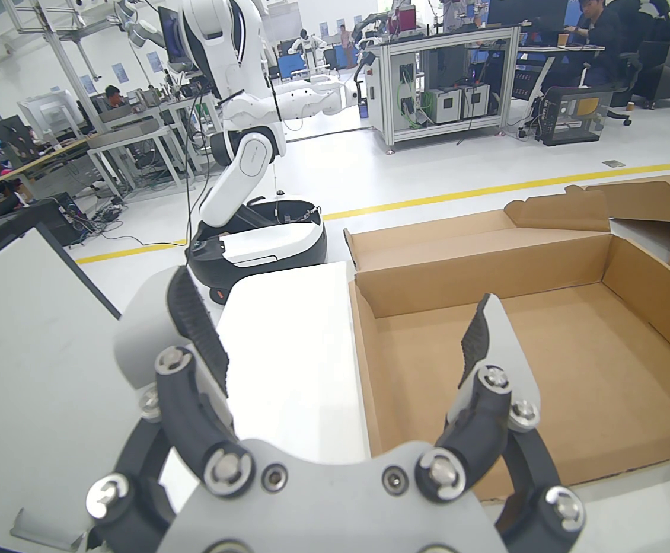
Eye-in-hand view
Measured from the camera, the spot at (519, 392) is 0.081 m away.
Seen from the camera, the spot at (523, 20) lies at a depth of 2.296 m.
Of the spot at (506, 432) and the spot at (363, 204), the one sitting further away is the spot at (363, 204).
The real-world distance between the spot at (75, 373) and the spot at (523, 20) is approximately 3.658 m.
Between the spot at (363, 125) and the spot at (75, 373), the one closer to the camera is the spot at (75, 373).
